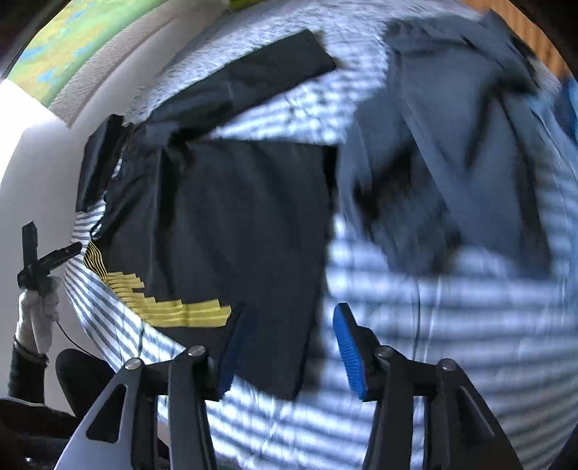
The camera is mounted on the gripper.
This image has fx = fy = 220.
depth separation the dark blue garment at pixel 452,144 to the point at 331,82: 11.5 centimetres
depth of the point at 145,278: 22.6 centimetres
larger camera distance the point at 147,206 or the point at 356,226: the point at 147,206
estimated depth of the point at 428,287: 12.3 centimetres
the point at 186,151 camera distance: 26.1 centimetres
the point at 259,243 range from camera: 18.1 centimetres
